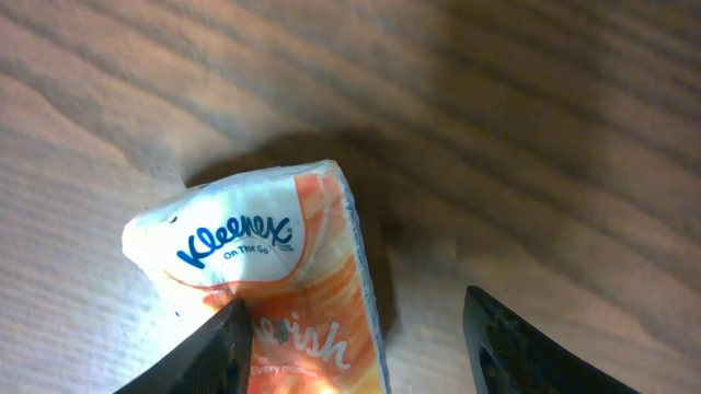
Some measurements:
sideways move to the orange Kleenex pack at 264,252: left: 0.020 meters
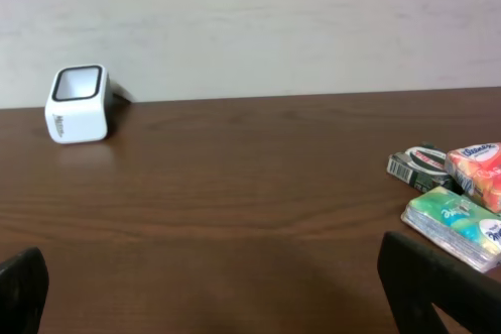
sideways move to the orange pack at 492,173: right: 0.265 meters
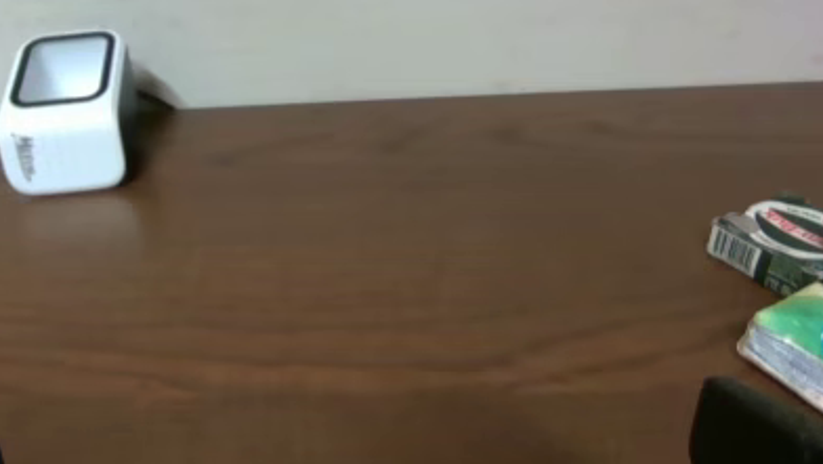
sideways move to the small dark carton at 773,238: right: 0.237 meters
